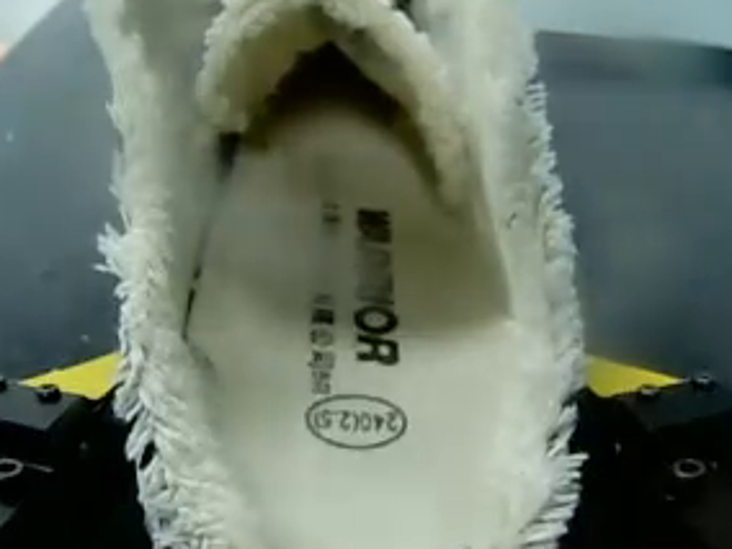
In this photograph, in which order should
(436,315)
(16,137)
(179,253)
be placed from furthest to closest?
(16,137) → (436,315) → (179,253)

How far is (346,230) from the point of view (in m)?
0.128

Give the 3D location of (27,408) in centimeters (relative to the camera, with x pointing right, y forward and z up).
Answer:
(-5.1, 7.0, -2.3)

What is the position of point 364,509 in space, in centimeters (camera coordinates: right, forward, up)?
(0.0, 7.9, -3.6)

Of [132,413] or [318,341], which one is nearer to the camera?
[132,413]

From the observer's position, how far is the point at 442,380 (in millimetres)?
101

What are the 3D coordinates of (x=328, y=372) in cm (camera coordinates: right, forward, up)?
(-0.7, 10.1, -1.8)

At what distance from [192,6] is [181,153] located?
0.050 metres

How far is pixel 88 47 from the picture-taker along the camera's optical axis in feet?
0.984

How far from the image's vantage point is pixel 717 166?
0.667ft

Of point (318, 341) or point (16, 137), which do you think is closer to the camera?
point (318, 341)

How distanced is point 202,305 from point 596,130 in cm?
19.3

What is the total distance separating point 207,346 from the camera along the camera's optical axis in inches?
3.95

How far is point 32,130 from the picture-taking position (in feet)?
0.709

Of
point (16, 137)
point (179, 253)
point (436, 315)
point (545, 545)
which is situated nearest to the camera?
point (545, 545)

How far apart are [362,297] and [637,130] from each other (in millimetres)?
181

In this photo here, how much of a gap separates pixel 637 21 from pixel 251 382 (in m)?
0.361

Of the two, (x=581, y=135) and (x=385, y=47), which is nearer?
(x=385, y=47)

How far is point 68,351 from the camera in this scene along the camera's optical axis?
0.423 feet

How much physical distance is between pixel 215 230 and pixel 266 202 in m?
0.016

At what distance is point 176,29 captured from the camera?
11.2cm

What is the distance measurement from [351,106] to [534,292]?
0.308ft

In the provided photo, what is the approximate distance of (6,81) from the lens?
0.856 feet
